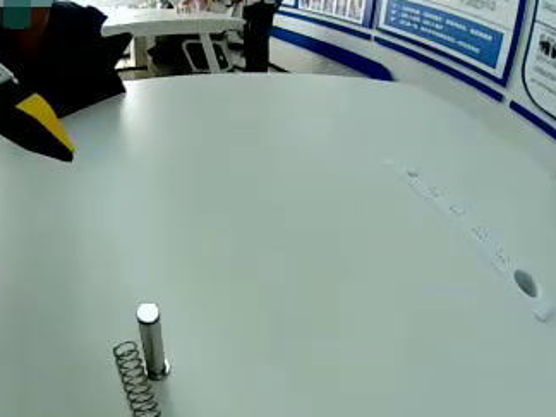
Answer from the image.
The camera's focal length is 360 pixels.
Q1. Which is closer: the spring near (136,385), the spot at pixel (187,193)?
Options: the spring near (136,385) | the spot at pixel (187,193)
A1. the spring near (136,385)

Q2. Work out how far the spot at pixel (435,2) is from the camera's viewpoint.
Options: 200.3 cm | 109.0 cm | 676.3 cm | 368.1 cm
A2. 200.3 cm

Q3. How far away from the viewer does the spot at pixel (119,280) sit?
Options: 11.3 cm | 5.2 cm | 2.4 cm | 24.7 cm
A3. 24.7 cm

